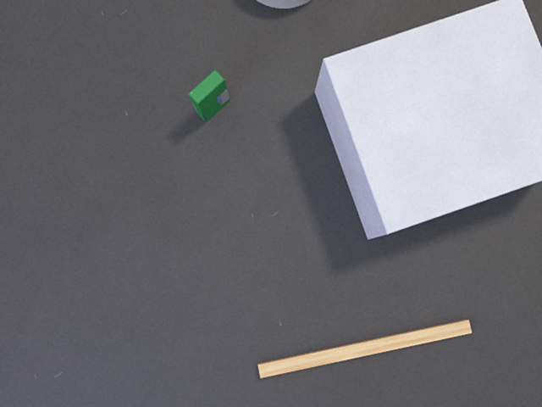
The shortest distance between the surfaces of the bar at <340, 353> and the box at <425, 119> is 0.08 m.
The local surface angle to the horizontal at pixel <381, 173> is 0 deg.
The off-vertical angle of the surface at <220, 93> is 0 deg.
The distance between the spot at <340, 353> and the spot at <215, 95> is 0.24 m.
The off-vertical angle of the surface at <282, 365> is 90 deg.
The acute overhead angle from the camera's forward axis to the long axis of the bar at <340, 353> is 77 deg.
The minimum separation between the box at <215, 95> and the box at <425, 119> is 0.08 m.
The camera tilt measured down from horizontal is 84 deg.
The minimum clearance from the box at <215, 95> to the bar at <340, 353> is 0.21 m.
